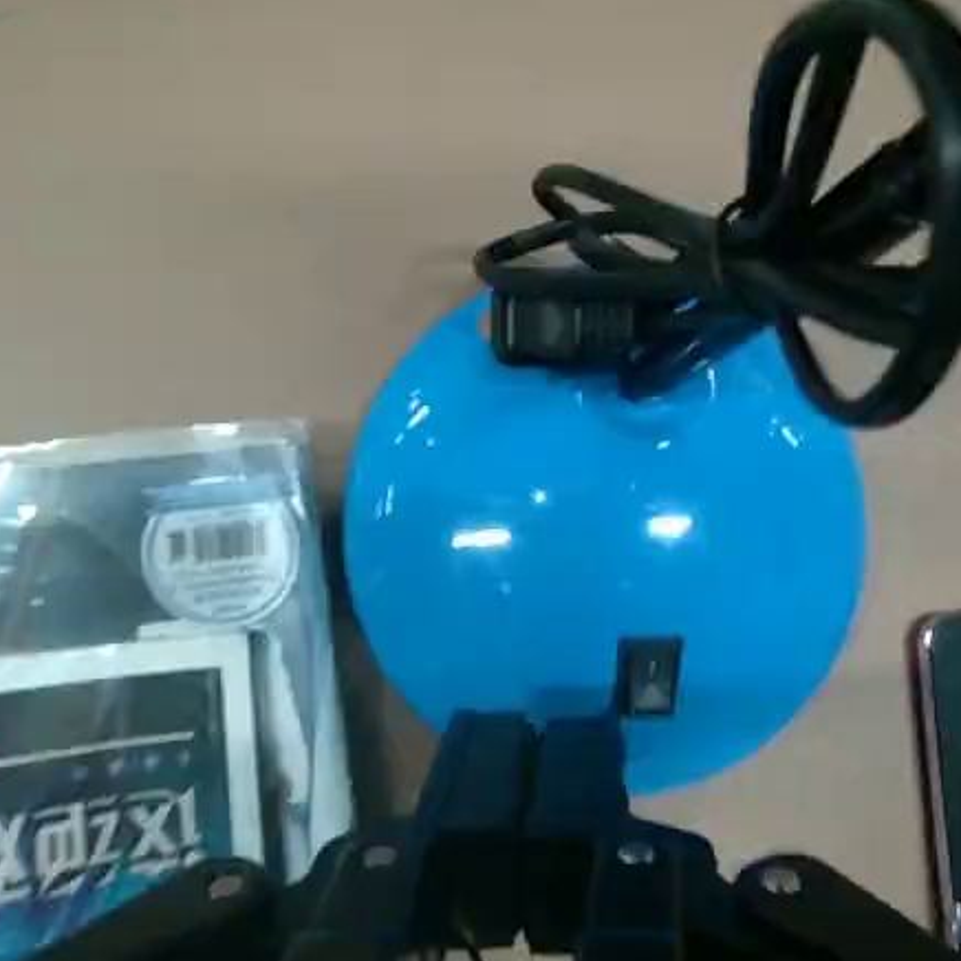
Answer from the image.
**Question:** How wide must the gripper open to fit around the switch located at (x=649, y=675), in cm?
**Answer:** 1.4 centimeters

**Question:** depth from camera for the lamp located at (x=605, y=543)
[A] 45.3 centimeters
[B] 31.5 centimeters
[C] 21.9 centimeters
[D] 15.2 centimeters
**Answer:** C

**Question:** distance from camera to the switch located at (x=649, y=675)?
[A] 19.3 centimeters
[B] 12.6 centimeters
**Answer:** A

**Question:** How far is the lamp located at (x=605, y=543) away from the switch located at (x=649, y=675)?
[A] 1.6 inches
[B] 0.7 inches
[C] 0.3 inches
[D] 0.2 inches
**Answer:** A

